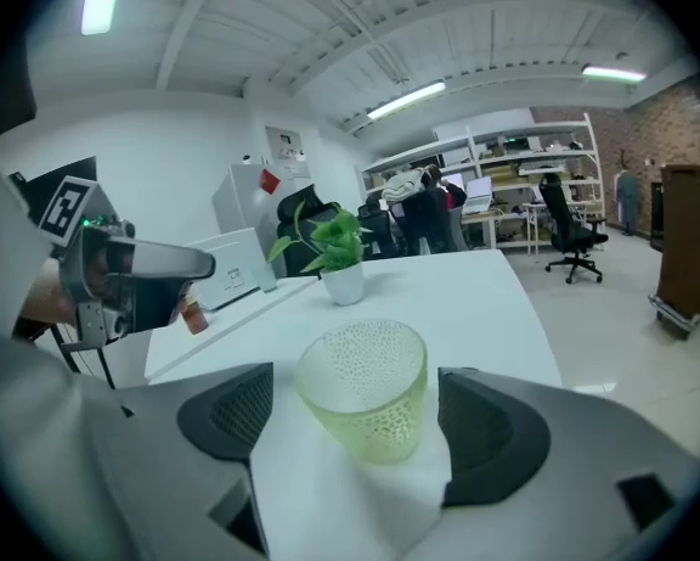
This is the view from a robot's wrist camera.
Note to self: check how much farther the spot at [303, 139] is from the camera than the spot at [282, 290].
From the camera, the spot at [303, 139] is more distant than the spot at [282, 290] by 4.0 feet.
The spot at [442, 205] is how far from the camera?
The spot at [442, 205] lies at roughly 4.1 feet from the camera.
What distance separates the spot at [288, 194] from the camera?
Looking through the camera, the spot at [288, 194] is about 4.3 feet away.
